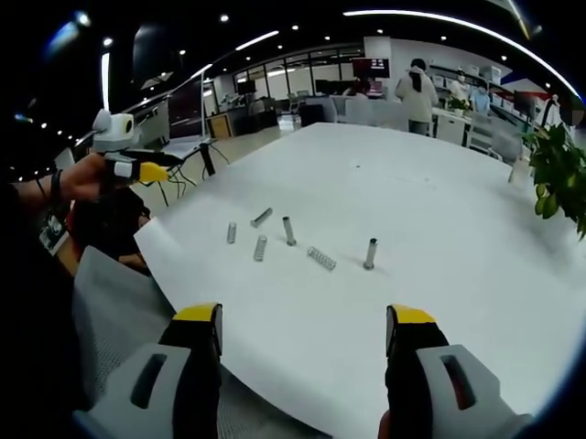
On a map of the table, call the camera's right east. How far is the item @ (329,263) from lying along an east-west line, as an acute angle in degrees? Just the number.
47
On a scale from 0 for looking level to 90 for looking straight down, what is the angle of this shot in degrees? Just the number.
38
